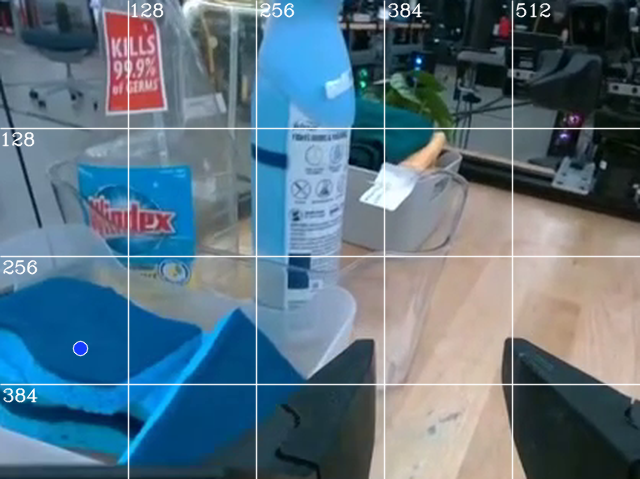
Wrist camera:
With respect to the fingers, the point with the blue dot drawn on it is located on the left.
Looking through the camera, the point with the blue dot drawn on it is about nine inches away.
